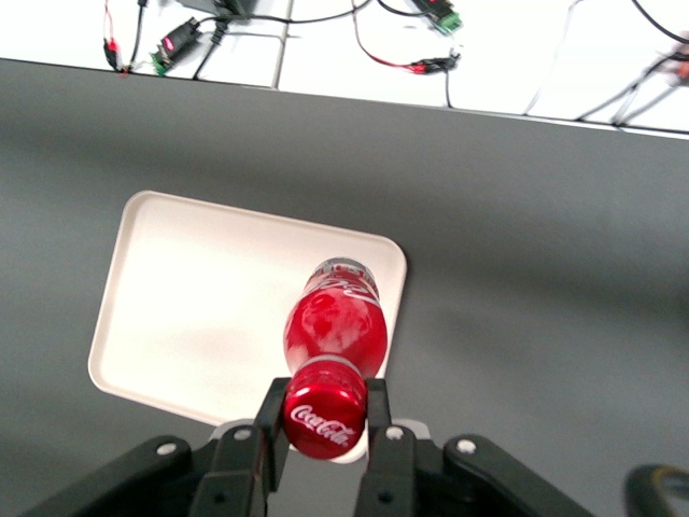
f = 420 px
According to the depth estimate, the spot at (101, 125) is 57.8 centimetres from the camera.
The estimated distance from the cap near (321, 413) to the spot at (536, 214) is 43.0 centimetres.
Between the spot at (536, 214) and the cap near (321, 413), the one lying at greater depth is the spot at (536, 214).
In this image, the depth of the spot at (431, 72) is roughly 51.8 centimetres.
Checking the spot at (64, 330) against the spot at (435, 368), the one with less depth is the spot at (435, 368).
